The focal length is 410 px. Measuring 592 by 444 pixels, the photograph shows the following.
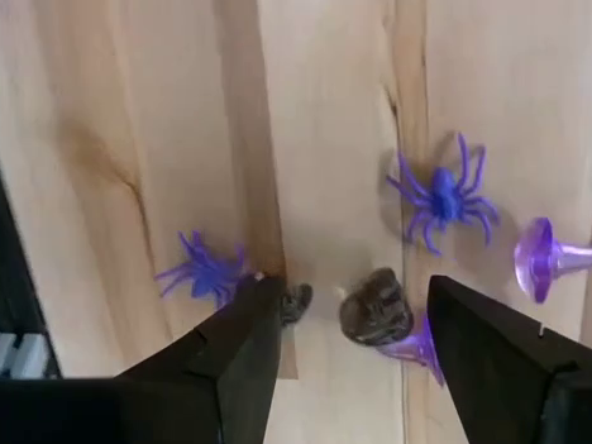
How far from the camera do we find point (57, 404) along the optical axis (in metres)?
0.036

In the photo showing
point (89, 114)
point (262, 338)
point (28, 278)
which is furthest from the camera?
point (28, 278)

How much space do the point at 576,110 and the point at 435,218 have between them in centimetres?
4.4

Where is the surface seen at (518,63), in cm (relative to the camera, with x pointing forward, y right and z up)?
(9.9, 5.6, 4.0)

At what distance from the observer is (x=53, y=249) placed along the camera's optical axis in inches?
5.76

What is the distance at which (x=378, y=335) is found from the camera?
0.125 meters

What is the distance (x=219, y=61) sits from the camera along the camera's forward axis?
0.115 m

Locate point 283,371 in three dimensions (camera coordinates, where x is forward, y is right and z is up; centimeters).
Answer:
(14.0, -0.4, -5.1)

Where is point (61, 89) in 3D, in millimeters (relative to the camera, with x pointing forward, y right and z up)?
(128, -71, 40)

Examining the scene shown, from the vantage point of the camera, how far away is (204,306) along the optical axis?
0.459 feet

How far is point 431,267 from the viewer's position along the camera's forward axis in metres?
0.119

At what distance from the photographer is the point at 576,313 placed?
11.3 cm

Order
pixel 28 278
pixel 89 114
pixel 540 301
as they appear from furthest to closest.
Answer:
1. pixel 28 278
2. pixel 89 114
3. pixel 540 301

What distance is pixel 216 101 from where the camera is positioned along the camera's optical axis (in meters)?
0.119

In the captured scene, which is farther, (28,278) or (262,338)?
(28,278)

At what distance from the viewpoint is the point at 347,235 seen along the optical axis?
122mm

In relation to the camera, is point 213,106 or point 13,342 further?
point 13,342

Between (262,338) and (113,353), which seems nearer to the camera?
(262,338)

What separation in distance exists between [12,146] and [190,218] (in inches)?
2.51

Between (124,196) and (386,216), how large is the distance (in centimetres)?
8.3

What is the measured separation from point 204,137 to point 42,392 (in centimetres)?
9.6

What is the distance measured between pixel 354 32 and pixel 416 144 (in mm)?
34
